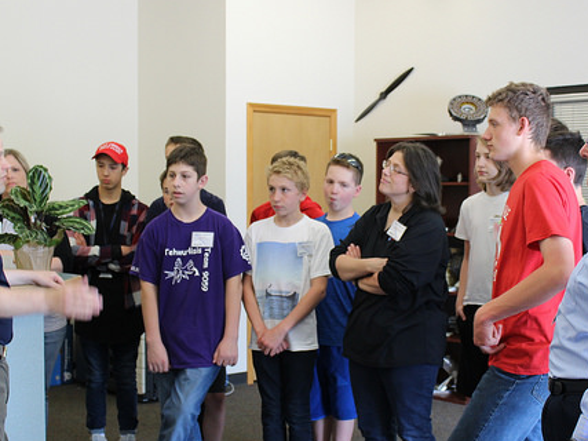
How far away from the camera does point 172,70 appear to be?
265 inches

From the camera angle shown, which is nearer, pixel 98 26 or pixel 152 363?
pixel 152 363

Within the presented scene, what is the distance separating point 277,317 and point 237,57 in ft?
10.5

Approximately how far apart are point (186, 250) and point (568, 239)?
1.66m

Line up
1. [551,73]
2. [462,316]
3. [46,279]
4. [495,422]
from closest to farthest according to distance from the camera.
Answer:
[495,422] → [46,279] → [462,316] → [551,73]

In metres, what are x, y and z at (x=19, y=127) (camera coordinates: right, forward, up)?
(-2.10, 6.45, 0.71)

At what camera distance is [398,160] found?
3242mm

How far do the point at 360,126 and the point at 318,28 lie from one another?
2.84 feet

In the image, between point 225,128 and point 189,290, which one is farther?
point 225,128

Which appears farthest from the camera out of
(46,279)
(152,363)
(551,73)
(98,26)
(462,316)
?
(98,26)

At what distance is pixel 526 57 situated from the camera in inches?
232

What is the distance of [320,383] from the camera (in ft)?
12.5

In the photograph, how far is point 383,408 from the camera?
3241 millimetres

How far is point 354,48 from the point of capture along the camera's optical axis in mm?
7000

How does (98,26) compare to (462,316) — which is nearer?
(462,316)

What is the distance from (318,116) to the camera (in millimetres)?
6855

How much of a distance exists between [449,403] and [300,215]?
101 inches

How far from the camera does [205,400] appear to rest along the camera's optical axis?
384 centimetres

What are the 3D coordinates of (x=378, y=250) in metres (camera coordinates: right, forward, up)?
(0.33, 3.27, -0.12)

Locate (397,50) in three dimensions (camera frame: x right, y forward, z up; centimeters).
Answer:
(83, 668, 136)

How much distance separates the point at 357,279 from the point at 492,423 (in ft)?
3.33

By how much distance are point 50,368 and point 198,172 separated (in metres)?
1.20

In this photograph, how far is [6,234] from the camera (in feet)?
10.1
